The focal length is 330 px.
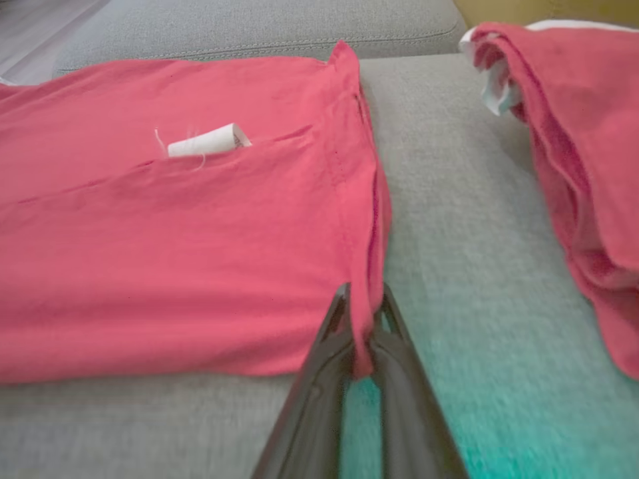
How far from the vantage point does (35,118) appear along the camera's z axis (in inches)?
8.50

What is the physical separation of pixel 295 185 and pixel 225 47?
0.341 m

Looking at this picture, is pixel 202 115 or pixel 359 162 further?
pixel 202 115

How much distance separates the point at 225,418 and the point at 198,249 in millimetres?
59

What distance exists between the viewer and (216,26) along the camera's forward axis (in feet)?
1.339

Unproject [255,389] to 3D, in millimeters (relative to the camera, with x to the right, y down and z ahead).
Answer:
(-18, 43, 92)

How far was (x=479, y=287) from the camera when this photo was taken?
105 millimetres

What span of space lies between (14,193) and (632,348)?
0.247 meters

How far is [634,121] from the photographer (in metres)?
0.094

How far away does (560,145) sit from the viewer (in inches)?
3.86

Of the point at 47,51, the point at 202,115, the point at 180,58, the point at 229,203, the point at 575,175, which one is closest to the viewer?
the point at 575,175

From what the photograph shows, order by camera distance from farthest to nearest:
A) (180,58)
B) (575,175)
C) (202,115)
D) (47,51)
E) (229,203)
(47,51), (180,58), (202,115), (229,203), (575,175)

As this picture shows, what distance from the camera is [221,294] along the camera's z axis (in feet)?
0.352

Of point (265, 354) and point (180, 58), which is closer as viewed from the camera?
point (265, 354)

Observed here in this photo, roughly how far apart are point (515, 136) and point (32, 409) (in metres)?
0.214

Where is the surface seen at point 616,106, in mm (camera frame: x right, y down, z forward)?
(98, -45, 99)

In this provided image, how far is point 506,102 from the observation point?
0.428ft

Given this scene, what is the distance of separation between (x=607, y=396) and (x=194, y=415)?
0.378 ft

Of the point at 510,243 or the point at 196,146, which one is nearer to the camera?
the point at 510,243

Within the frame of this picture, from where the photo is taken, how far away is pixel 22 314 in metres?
0.115

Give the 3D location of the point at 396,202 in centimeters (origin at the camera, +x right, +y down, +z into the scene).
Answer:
(3.2, -1.5, 13.4)

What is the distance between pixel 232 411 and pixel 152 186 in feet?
0.322

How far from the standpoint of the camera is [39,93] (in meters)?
0.239
